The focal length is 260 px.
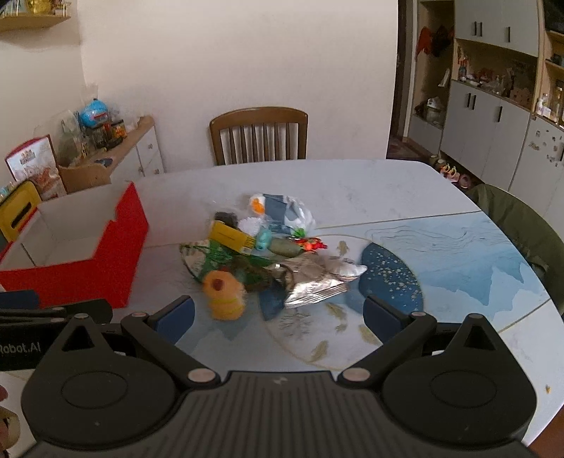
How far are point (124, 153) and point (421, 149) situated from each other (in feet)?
8.914

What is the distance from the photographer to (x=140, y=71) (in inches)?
37.79

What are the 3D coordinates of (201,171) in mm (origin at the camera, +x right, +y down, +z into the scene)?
(-225, -182, 674)

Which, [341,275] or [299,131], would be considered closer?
[341,275]

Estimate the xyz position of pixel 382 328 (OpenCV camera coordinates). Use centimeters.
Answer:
(4.0, 3.7, 9.7)

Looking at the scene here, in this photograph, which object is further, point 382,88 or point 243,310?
point 382,88

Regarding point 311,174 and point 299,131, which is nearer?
point 311,174

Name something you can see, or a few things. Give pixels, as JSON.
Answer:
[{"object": "green-draped chair", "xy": [525, 225]}]

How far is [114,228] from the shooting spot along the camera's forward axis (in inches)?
13.65

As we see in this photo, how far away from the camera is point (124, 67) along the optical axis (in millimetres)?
921

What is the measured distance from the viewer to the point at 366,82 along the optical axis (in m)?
1.128

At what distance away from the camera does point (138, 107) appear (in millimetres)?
1077

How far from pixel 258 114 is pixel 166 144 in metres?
0.521

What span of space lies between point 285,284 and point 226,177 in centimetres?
37.1

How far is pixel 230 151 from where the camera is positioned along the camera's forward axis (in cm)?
129.6

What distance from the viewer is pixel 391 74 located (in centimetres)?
111.1

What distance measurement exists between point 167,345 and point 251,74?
50.67 inches

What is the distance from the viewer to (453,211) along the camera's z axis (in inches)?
19.47
